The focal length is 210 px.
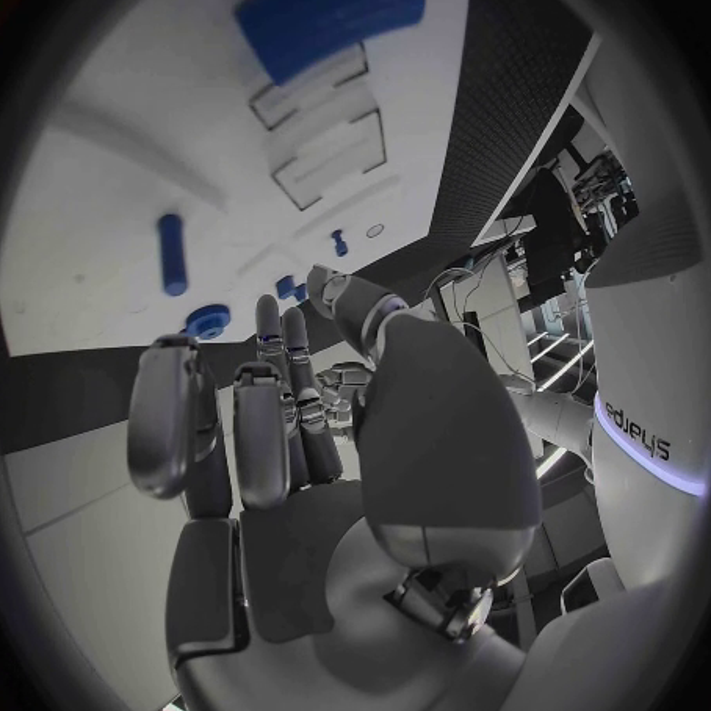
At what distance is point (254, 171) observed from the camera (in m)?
0.11

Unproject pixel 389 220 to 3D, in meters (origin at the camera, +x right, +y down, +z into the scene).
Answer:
(0.040, -0.128, 0.229)

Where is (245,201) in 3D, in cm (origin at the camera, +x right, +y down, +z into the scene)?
(-7.9, -9.1, 12.6)

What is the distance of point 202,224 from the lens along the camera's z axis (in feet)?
0.39

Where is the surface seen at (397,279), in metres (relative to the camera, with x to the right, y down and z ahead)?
(0.106, -0.155, 0.521)

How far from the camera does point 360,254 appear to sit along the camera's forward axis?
0.939 feet

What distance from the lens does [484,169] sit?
0.19m

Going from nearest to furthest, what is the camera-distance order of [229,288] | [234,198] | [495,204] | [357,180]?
[234,198] < [357,180] < [229,288] < [495,204]

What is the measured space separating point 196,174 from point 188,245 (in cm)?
5.7

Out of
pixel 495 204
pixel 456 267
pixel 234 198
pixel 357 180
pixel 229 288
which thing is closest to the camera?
pixel 234 198

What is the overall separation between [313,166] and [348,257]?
0.17m

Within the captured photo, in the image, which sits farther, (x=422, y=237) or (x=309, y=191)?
(x=422, y=237)

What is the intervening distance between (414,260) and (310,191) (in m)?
0.35

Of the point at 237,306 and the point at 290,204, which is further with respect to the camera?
the point at 237,306

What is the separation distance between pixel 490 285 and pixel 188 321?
4.941ft

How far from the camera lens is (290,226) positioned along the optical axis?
6.82 inches

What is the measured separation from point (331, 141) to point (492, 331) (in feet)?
4.67

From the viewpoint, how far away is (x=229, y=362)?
0.52 meters

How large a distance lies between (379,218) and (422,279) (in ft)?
1.55

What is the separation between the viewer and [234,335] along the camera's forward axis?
36.0 centimetres

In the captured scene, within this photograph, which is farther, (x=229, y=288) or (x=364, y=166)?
(x=229, y=288)

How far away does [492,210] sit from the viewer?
307mm

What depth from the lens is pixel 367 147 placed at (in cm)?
11.0
